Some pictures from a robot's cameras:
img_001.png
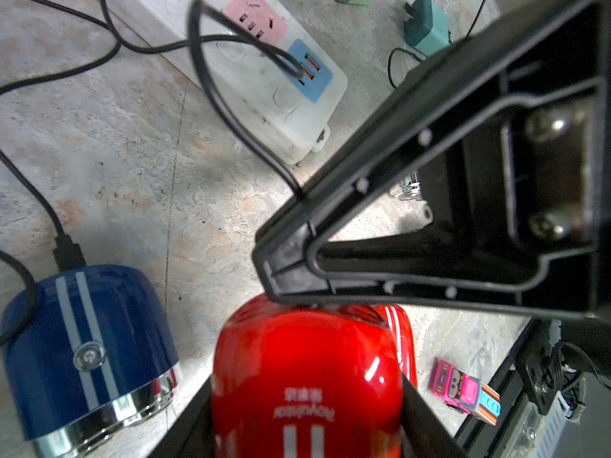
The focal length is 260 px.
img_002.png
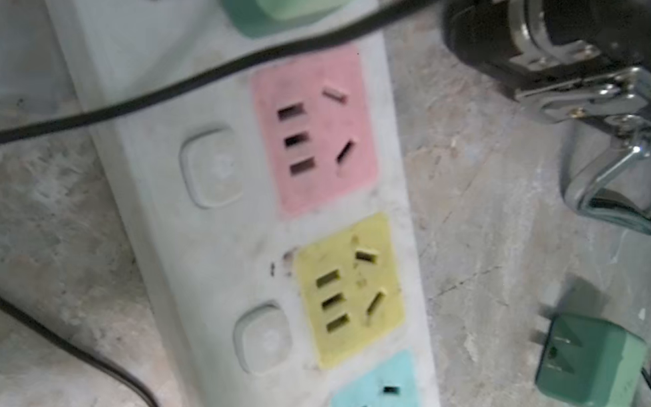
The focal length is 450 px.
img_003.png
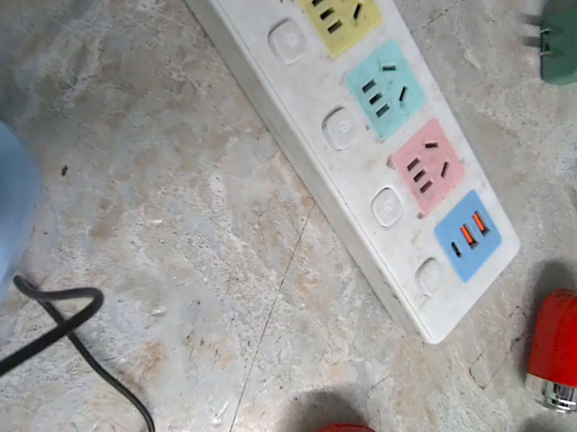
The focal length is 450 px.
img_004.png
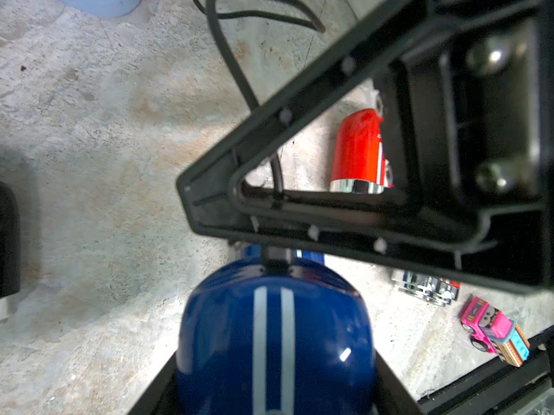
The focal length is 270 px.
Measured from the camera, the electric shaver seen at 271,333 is 6.6 centimeters away.
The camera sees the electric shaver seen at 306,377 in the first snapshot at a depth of 6.8 centimeters.
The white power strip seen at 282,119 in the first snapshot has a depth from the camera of 16.8 centimeters.
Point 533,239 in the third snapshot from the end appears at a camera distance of 23.7 centimeters.
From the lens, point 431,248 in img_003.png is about 22.4 centimeters away.
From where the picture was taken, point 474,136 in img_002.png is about 20.8 centimeters away.
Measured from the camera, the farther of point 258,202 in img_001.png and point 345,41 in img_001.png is point 345,41 in img_001.png.
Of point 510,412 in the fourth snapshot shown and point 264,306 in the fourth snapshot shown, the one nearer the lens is point 264,306 in the fourth snapshot shown.
